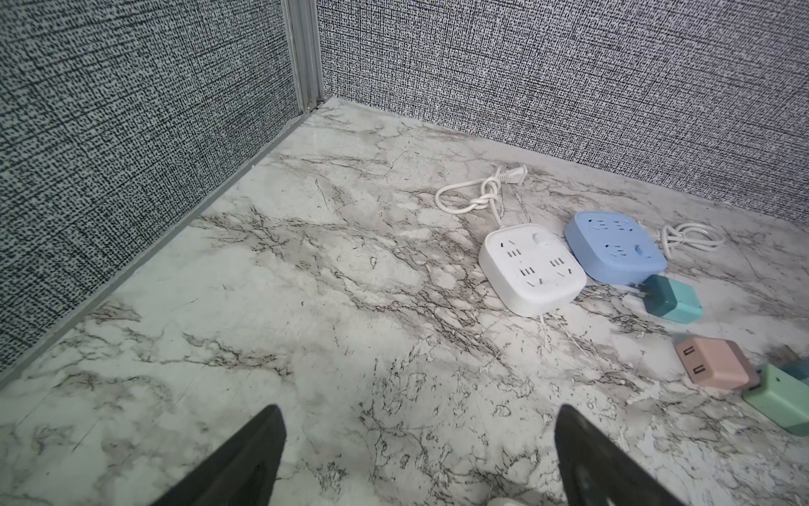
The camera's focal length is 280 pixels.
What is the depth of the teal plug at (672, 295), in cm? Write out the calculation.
Physical size ~ 4.5 cm
Endpoints: (665, 318), (677, 281)
Size in pixels = sqrt((677 - 665)**2 + (318 - 281)**2) = 39 px
Depth = focal length * physical size / size in pixels = 280 * 4.5 / 39 = 32.3 cm
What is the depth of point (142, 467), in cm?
19.0
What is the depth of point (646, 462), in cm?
23.3
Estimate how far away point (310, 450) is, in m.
0.208
